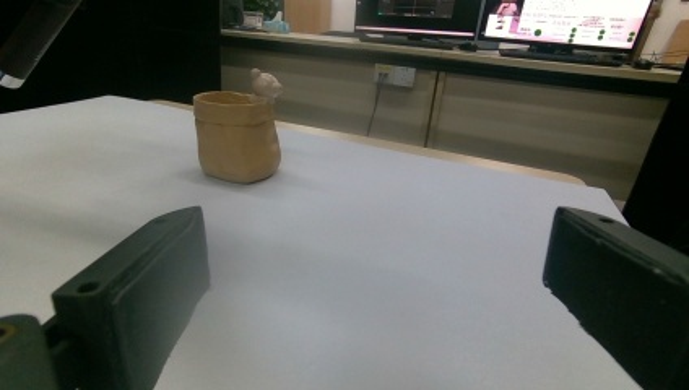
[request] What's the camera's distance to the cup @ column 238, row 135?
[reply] 32.9cm.
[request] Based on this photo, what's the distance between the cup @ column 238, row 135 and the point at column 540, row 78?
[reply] 131.0cm.
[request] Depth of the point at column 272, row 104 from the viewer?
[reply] 34.8cm.
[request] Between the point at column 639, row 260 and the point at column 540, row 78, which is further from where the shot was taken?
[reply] The point at column 540, row 78.
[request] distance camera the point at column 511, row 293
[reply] 22.9cm.
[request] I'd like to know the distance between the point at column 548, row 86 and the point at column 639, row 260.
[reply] 146.9cm.
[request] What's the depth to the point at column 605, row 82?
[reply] 121.5cm.
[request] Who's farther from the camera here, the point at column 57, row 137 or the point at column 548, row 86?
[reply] The point at column 548, row 86.
